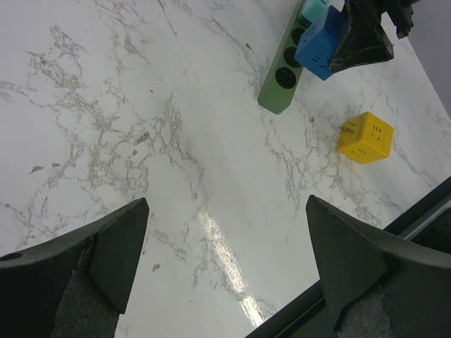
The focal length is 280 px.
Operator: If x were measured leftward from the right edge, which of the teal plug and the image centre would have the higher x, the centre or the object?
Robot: the centre
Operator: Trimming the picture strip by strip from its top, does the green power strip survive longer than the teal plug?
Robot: yes
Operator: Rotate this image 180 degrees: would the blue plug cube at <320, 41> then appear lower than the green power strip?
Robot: yes
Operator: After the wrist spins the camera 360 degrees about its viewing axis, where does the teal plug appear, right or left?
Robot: right
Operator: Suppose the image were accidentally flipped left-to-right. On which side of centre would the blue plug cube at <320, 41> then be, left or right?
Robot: left
